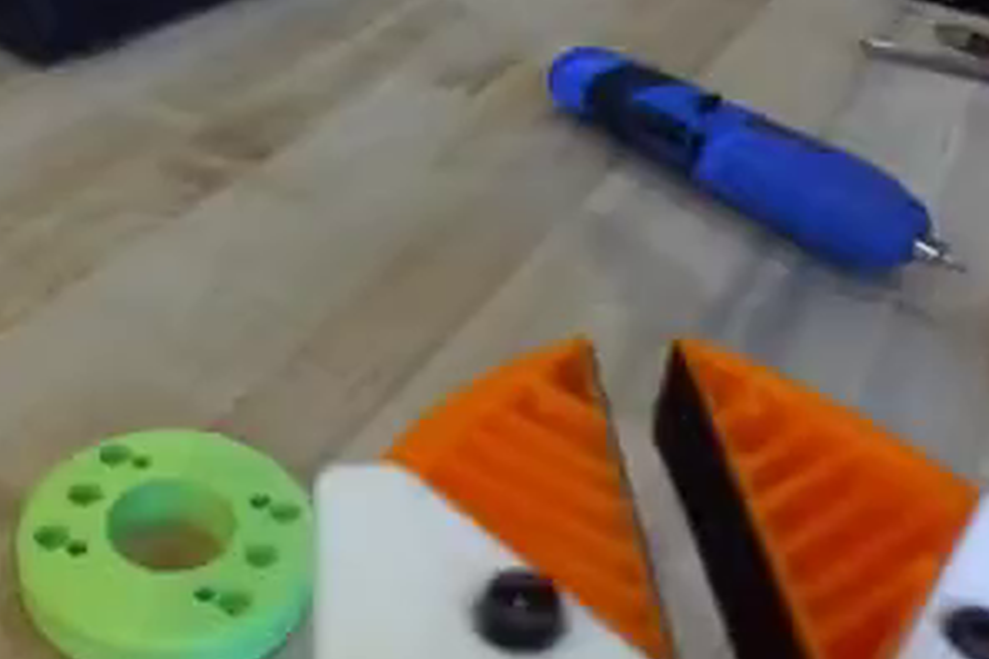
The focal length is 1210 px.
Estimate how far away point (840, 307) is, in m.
0.533
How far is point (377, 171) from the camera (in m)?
0.589
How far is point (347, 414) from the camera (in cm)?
44.0
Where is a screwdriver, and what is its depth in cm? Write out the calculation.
Location: (810, 188)
Edge pixels: (562, 53), (949, 268)
Span in pixels = sqrt((949 - 562)**2 + (268 - 53)**2) = 443 px
Physical span ~ 21.8 cm
Depth = focal length * physical span / span in pixels = 1210 * 21.8 / 443 = 59.5 cm
